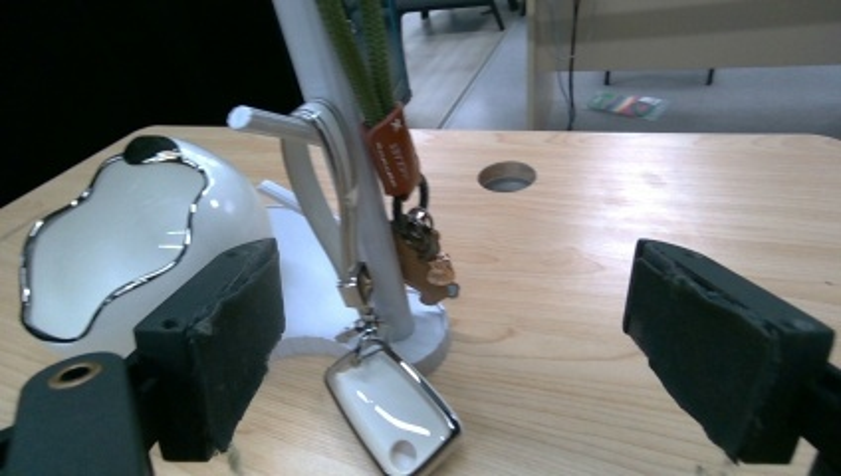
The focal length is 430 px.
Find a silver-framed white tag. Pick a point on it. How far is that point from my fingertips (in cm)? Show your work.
Where the fingertips would meet: at (453, 262), depth ≈ 11.2 cm
Silver-framed white tag: at (391, 403), depth ≈ 20.1 cm
Ahead = object depth - fingertip depth = 20.1 - 11.2 = 8.9 cm
Right of the fingertips ≈ -2.2 cm
Down from the fingertips ≈ 7.1 cm
Straight-line distance = √(ahead² + right² + down²) = √(8.9² + (-2.2)² + 7.1²) = 11.6 cm
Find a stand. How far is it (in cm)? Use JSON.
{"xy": [298, 38], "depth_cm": 14.3}
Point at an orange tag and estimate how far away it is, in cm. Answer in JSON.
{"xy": [391, 153], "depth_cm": 16.9}
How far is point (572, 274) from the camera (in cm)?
27.4
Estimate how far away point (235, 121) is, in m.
0.116
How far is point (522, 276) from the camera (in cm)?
27.9
